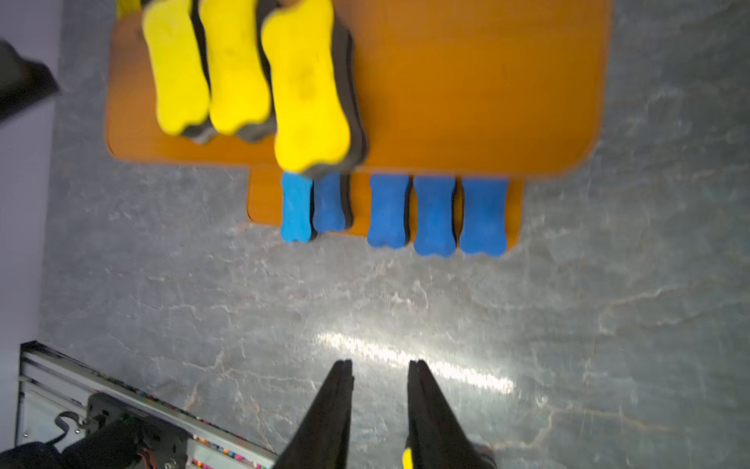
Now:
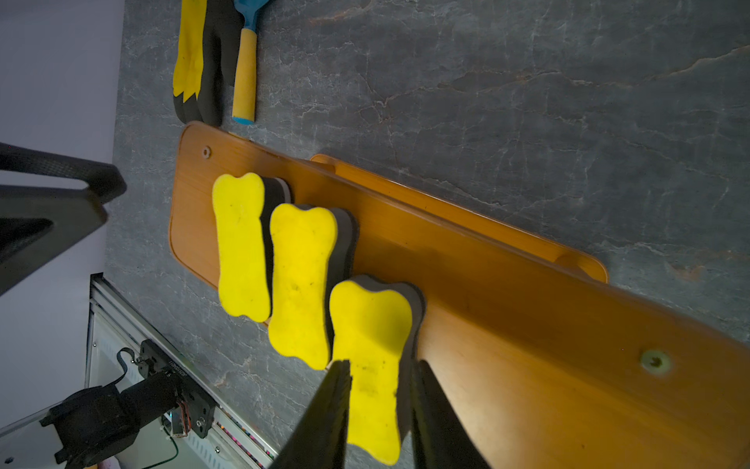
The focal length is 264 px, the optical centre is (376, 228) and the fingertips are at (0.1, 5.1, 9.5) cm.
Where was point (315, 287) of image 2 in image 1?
[247, 37]
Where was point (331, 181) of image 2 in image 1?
out of view
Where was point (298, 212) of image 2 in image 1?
out of view
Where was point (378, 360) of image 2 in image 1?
[312, 58]
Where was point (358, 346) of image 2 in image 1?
[293, 58]
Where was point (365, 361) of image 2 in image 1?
[301, 68]
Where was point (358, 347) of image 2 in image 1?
[293, 59]
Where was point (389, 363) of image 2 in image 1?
[321, 52]
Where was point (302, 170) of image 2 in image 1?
out of view
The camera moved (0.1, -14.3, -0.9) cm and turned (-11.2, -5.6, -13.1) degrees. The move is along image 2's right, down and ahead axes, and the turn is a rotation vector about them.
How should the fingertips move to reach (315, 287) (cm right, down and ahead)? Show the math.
Same point in image 1: (247, 37)
Lens distortion: small
Corrected for the turn = (247, 37) rotated by (11.2, 5.6, 13.1) degrees = (315, -73)
Parallax in y = -73 − 287 = -360 px
Pixels from centre = -73 − 228 = -301 px
Depth = (focal length × move down − pixels from centre × move ahead) / parallax = (264 × (-14.3) − (-301) × (-0.9)) / (-360) = (-3775.2 − 270.9) / (-360) = -4046.1 / (-360) = 11.2 cm
Right of the camera = (x − centre x) × depth / focal length = (315 − 376) × 11.2 / 264 = -2.6 cm
Down from the camera = (y − centre y) × depth / focal length = (287 − 228) × 11.2 / 264 = 2.5 cm
Offset = (right, down, depth) − fingertips = (-2.6, 2.5, 11.2) − (0.1, 5.1, 9.5) = (-2.7, -2.6, 1.7) cm
Between the fingers? no
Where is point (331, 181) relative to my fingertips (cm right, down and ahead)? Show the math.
Same point in image 1: out of view, so can't triangulate
Depth ≈ 13.5 cm
Right of the camera ≈ -2.3 cm
Down from the camera ≈ -2.2 cm
Offset = (right, down, depth) − fingertips = (-2.3, -2.2, 13.5) − (0.1, 5.1, 9.5) = (-2.4, -7.3, 4.0) cm
Between the fingers? no
